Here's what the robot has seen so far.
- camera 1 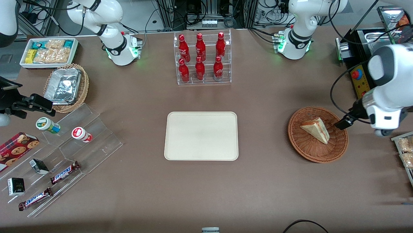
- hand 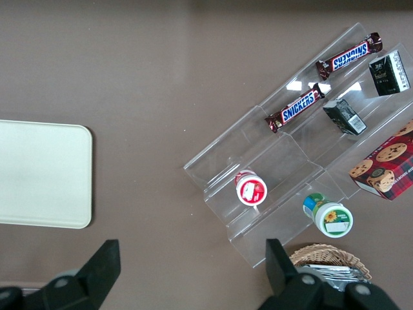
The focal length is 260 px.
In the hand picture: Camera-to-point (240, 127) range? The depth of point (240, 127) is 0.594 m.
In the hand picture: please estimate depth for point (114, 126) The camera sees point (114, 126) at a depth of 0.604 m.
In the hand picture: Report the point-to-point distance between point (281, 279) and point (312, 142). Point (281, 279) and point (312, 142) are 0.530 m apart.
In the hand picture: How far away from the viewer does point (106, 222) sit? Point (106, 222) has a depth from the camera of 0.633 m.
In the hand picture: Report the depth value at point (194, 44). The z-distance from the camera to point (194, 44) is 0.576 m.
